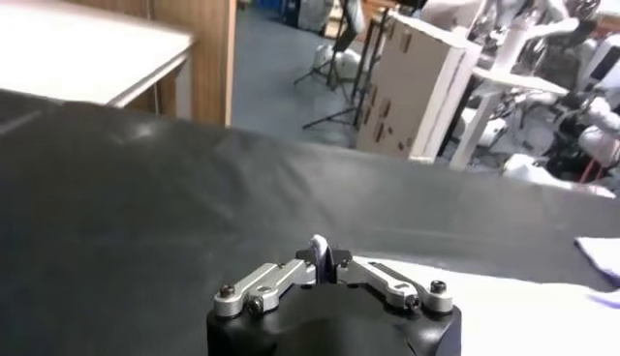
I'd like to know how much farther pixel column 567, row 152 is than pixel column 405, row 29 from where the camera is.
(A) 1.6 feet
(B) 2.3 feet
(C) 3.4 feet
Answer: A
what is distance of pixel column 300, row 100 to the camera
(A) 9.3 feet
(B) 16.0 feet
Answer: A
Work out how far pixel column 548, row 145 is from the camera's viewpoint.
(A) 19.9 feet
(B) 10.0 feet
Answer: B
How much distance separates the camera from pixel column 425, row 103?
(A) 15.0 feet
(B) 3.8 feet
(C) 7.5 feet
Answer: B
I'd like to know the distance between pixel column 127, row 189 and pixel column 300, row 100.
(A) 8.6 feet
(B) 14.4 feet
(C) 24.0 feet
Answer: A
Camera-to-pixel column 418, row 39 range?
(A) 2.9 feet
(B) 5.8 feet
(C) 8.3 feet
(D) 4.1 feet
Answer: D
